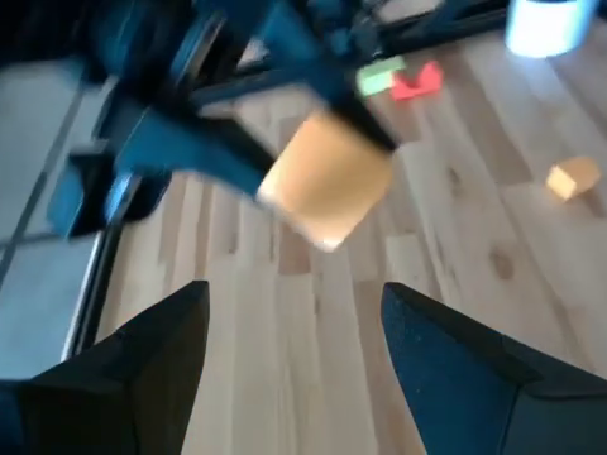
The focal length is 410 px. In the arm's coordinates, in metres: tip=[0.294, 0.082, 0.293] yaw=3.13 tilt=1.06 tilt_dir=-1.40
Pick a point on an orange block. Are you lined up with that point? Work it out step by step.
Orange block: pixel (573, 177)
Spot straight below the gripper: below the image
Error right in the image ≈ 0.234 m
Error up in the image ≈ 0.255 m
Image right, in the arm's axes = (cos(yaw), sin(yaw)) = (cos(3.13), sin(3.13)) = (-1.000, 0.012)
Image up, in the arm's axes = (-sin(yaw), cos(yaw)) = (-0.012, -1.000)
Move = error right · image right + error up · image up = 0.234 · (-1.000, 0.012) + 0.255 · (-0.012, -1.000) = (-0.237, -0.252) m
Goal = tip + move = (0.294, 0.082) + (-0.237, -0.252) = (0.057, -0.170) m
Distance to move = √((-0.237)² + (-0.252)²) = 0.346 m
Lined up (within 0.02 m)? 0.346 ≥ 0.02, so no
